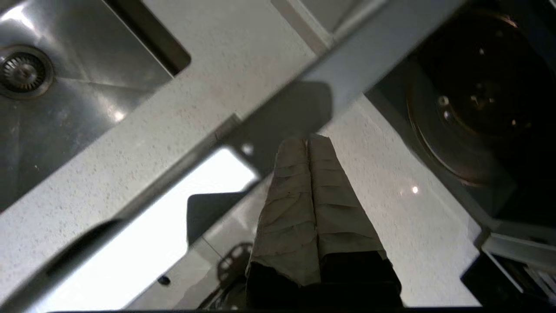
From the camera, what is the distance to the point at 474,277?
0.499m

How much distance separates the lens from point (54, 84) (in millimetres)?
584

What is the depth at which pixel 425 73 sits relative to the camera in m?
0.431

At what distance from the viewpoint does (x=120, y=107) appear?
59.1 centimetres

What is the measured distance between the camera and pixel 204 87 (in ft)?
1.441

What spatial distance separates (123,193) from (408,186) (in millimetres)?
453

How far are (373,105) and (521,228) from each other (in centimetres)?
28.2

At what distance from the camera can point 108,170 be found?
0.404m

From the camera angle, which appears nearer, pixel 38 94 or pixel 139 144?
pixel 139 144

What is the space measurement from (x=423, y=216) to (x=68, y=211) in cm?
55.2

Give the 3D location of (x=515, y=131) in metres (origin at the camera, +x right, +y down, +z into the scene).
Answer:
(0.381, -0.046, 0.450)

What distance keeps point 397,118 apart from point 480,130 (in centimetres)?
13.4

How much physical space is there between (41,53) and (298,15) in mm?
534

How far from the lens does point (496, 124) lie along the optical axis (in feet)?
1.469

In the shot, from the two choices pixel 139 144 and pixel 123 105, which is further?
pixel 123 105

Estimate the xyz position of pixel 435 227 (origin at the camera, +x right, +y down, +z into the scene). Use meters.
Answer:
(0.277, 0.116, 0.494)

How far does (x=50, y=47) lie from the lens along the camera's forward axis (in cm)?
58.2

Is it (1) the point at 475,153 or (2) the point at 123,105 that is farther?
(2) the point at 123,105

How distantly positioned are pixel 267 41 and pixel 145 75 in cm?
29.7

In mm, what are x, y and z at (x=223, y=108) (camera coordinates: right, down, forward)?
(-84, -82, 442)

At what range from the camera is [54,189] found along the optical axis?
390 millimetres
